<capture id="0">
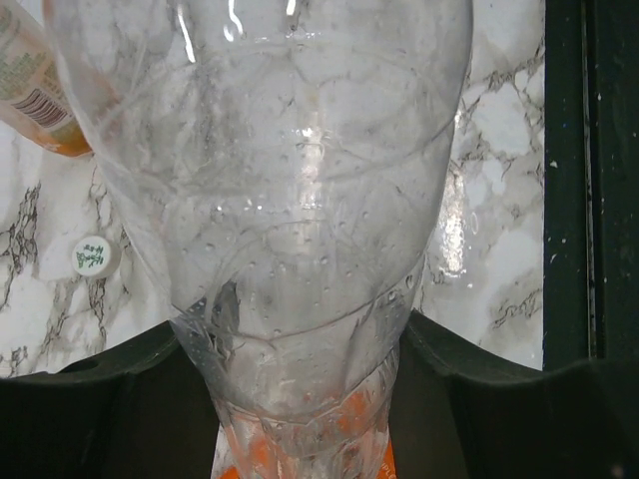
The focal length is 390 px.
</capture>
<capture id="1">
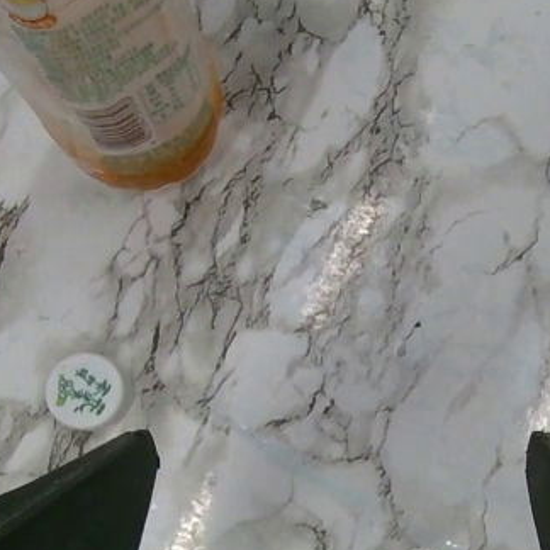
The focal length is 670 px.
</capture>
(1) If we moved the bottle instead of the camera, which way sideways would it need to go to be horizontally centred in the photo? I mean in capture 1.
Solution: right
